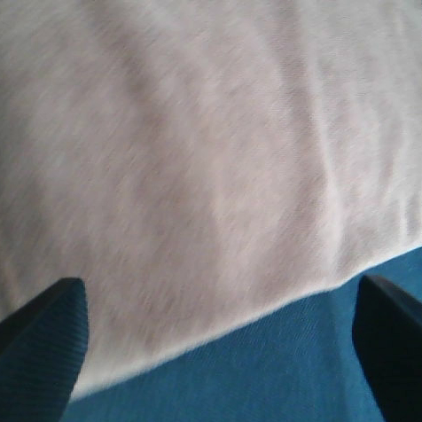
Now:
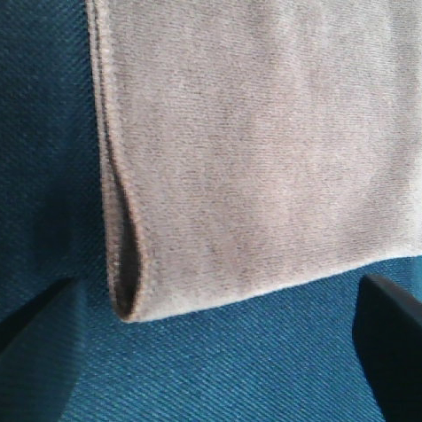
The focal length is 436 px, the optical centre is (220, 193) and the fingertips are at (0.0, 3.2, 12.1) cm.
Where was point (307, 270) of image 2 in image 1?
[220, 325]
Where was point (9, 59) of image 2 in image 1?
out of view
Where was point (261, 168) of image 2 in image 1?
[161, 228]
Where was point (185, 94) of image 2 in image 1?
[65, 168]
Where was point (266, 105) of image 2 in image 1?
[157, 166]
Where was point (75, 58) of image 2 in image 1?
out of view
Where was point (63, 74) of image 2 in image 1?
out of view
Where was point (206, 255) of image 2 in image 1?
[105, 324]
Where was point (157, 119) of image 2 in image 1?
[35, 196]
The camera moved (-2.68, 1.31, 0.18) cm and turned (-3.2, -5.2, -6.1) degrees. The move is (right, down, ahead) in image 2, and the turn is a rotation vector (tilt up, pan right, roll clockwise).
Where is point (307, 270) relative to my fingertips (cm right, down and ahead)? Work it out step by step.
In image 1: (220, 325)
Lens distortion: small
Corrected for the turn = (220, 325) rotated by (3.2, 5.2, 6.1) degrees = (247, 301)
Disparity in x = 247 - 307 = -60 px
Pixels from centre = 247 - 220 = 27 px
Depth = (focal length · move right - pixels from centre · move ahead) / disparity = (436 · (-2.68) - 27 · 0.18) / (-60) = (-1168.48 - 4.86) / (-60) = -1173.34 / (-60) = 19.6 cm
Right of the camera = (x - centre x) · depth / focal length = (307 - 220) · 19.6 / 436 = 3.9 cm
Down from the camera = (y - centre y) · depth / focal length = (270 - 193) · 19.6 / 436 = 3.5 cm
From the fingertips = (right, down, depth) - fingertips = (3.9, 3.5, 19.6) - (0.0, 3.2, 12.1) = (3.9, 0.3, 7.5) cm
Would the fingertips close on that exact spot? no
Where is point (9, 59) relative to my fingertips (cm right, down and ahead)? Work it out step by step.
In image 1: out of view, so can't triangulate
Estimated depth ≈ 12.9 cm
Right of the camera = (x - centre x) · depth / focal length = (9 - 220) · 12.9 / 436 = -6.2 cm
Down from the camera = (y - centre y) · depth / focal length = (59 - 193) · 12.9 / 436 = -4.0 cm
From the fingertips = (right, down, depth) - fingertips = (-6.2, -4.0, 12.9) - (0.0, 3.2, 12.1) = (-6.2, -7.2, 0.8) cm
Would the fingertips close on that exact spot? no
